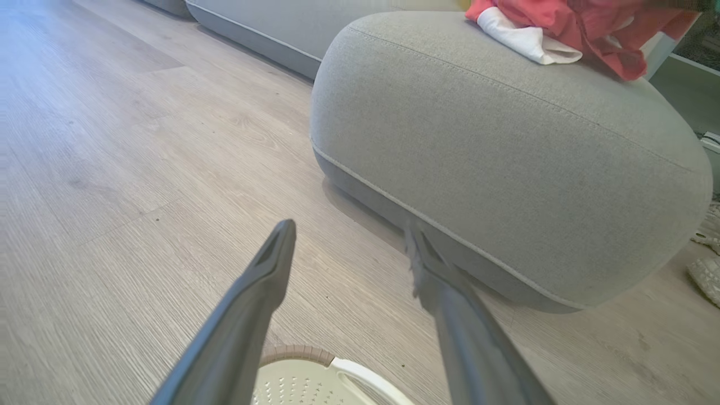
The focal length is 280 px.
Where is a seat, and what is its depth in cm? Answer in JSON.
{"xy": [506, 157], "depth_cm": 34.8}
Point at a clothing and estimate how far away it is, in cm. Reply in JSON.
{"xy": [568, 26], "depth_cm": 35.9}
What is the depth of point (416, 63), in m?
0.381
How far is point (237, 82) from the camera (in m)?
0.969
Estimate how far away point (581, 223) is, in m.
0.328
